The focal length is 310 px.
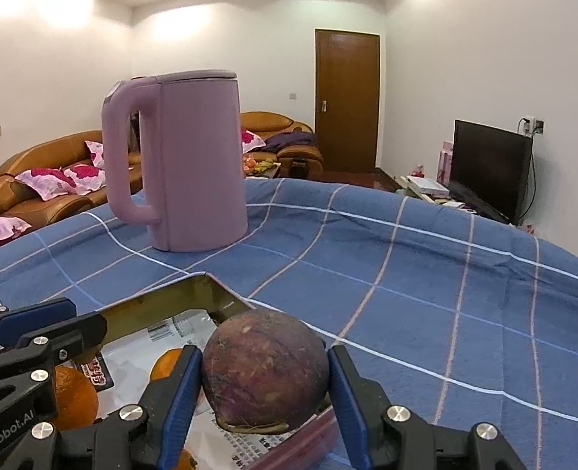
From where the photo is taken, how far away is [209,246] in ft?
1.217

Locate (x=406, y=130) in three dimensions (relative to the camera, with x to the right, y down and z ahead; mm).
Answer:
(1330, -1193, 3207)

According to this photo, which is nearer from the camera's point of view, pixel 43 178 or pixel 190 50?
pixel 43 178

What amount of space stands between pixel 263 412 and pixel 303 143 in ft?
11.661

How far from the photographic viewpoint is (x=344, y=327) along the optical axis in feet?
0.800

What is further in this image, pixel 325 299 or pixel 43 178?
pixel 43 178

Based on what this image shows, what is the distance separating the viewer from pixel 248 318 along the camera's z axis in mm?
107

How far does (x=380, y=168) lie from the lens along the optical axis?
430.1 centimetres

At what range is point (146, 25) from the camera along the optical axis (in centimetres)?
347.1

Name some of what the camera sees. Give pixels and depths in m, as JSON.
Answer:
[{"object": "round purple-brown fruit", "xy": [265, 379], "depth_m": 0.090}]

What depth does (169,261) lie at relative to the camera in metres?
0.340

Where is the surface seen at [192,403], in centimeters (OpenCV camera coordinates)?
(-3.2, 5.6, 9.0)

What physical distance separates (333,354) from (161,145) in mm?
297

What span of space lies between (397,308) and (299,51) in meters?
4.296

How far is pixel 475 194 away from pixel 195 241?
1790mm

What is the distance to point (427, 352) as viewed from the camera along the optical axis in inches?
8.49

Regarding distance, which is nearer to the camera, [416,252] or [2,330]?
[2,330]

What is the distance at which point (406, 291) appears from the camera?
29.2 cm
